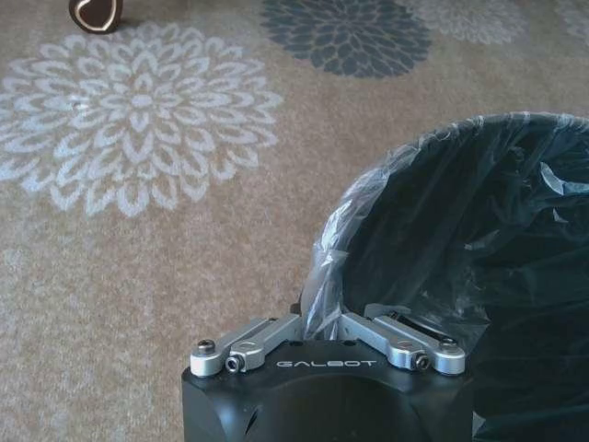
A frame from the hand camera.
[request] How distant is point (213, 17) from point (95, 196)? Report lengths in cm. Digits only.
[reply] 46.9
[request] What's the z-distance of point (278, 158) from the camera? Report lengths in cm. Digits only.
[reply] 55.5
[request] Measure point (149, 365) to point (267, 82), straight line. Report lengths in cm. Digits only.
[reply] 49.4
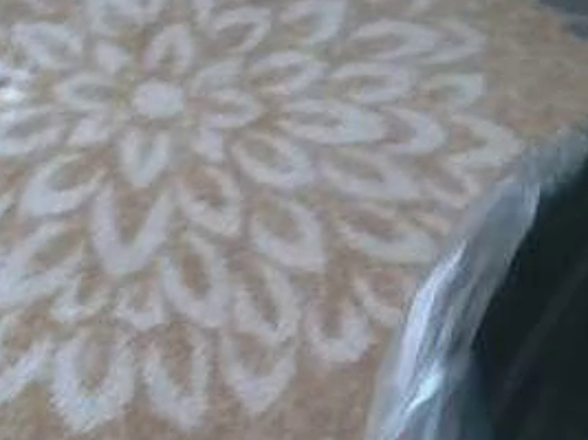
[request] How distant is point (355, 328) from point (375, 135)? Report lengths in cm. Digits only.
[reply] 14.3
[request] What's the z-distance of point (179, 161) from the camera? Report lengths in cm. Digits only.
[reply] 53.2
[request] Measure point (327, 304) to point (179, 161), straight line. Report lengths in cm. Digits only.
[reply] 12.9
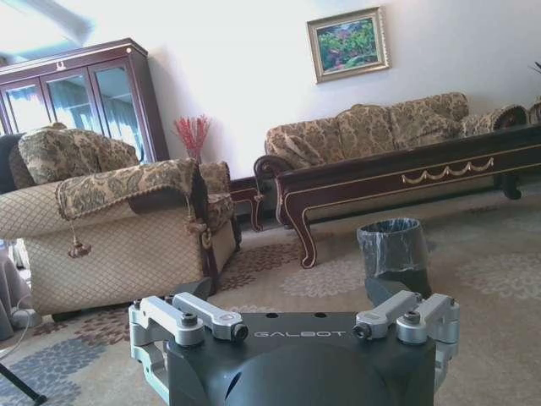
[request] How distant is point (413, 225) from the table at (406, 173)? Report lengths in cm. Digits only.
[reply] 52.0
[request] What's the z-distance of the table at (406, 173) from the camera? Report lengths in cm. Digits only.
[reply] 166.2
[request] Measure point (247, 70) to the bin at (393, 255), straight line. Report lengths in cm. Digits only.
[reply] 309.4
